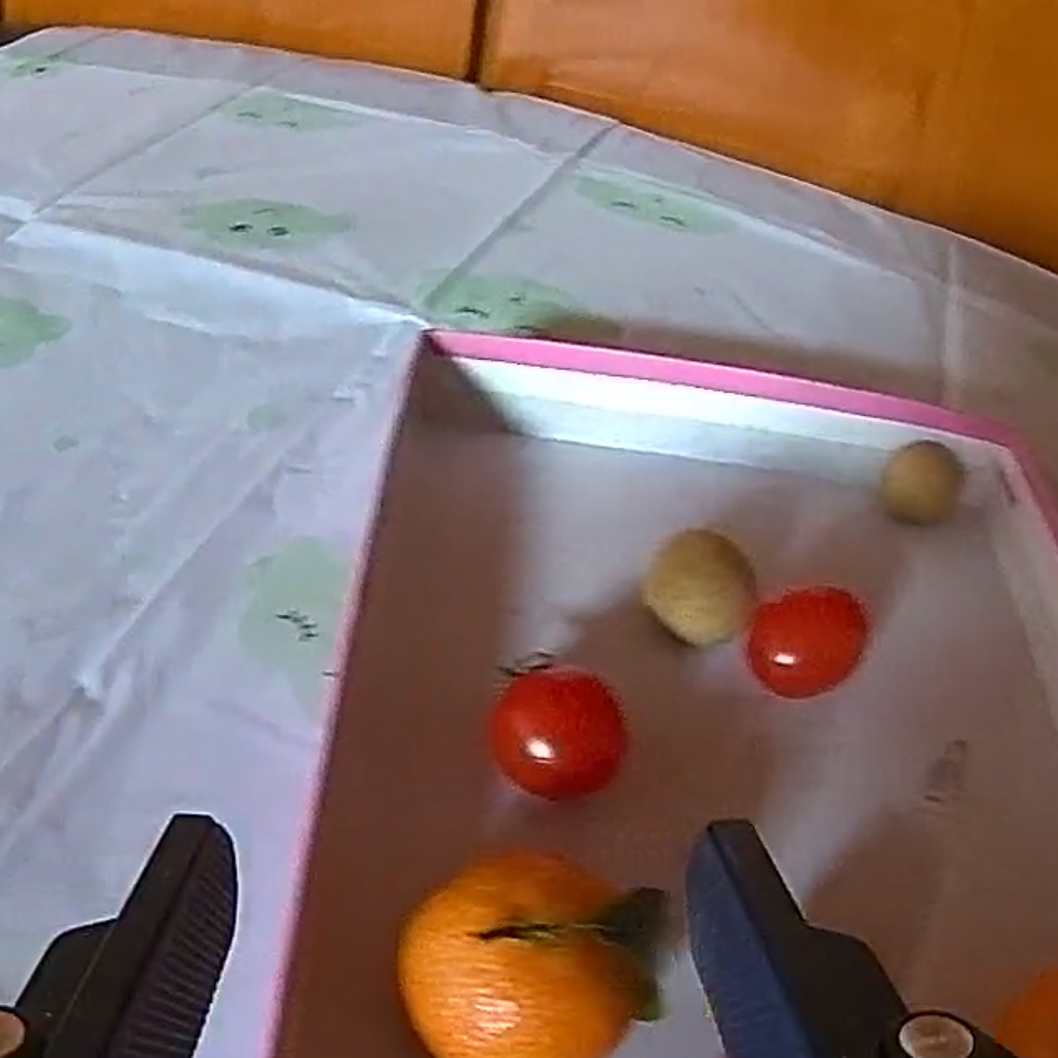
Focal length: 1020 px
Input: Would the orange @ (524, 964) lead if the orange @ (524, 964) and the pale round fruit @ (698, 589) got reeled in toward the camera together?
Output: Yes
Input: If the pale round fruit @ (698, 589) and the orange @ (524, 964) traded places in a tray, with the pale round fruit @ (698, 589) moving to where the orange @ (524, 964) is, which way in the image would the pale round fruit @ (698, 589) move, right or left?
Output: Left
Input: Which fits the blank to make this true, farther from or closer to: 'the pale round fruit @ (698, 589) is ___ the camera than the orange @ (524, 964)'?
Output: Farther from
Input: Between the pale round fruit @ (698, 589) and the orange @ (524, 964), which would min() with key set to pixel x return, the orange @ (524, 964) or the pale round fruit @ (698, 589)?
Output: The orange
